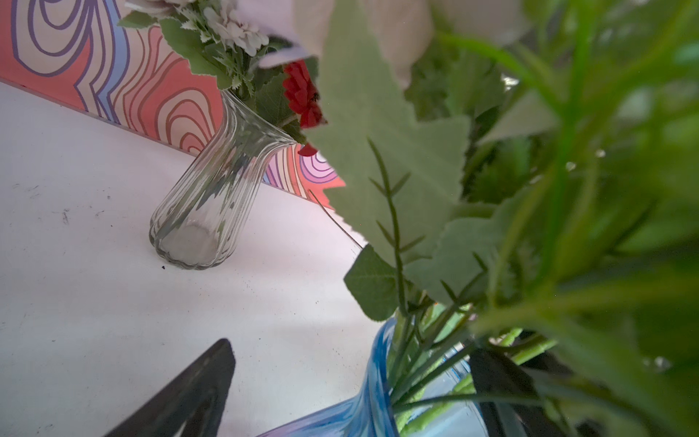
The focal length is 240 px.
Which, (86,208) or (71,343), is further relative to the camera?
(86,208)

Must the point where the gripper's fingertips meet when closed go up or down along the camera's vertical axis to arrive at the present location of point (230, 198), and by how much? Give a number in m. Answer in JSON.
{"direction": "up", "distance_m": 0.068}

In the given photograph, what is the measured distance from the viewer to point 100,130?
37.4 cm

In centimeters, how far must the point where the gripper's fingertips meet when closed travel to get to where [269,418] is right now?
24.0

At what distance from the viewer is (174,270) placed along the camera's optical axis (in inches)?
11.83

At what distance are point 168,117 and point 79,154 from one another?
167 mm

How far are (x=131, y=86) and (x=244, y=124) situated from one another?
34.1 cm

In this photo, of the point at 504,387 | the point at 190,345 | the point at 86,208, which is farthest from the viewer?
the point at 86,208

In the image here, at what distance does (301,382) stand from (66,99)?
540 mm

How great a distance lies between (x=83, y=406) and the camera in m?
0.185

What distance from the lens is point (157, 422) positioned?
6.0 centimetres

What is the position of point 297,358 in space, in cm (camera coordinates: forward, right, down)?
(32.8, -7.1, 18.0)

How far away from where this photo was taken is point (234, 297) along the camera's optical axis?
329mm

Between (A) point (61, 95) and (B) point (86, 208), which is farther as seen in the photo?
(A) point (61, 95)

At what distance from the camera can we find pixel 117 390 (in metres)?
0.202

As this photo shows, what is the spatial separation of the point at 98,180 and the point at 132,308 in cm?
18.3

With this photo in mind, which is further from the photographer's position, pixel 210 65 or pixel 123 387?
pixel 123 387

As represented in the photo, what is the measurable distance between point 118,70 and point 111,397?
44.3 centimetres

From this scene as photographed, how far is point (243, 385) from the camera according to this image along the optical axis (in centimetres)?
26.5

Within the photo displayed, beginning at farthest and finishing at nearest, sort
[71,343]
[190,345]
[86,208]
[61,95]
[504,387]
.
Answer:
[61,95] → [86,208] → [190,345] → [71,343] → [504,387]

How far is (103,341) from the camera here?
216 mm

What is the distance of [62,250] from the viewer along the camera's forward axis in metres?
0.242

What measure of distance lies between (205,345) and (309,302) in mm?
172

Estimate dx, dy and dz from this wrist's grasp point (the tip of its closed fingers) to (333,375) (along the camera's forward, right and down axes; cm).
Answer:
(25.1, -2.4, 16.2)

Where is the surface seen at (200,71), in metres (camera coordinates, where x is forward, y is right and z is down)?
(0.173, -0.107, -0.095)

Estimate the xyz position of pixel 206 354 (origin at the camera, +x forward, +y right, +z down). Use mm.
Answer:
(84, -50, 45)

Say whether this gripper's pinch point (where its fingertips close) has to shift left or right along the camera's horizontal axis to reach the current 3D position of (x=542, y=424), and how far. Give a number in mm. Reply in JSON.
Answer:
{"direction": "right", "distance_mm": 48}
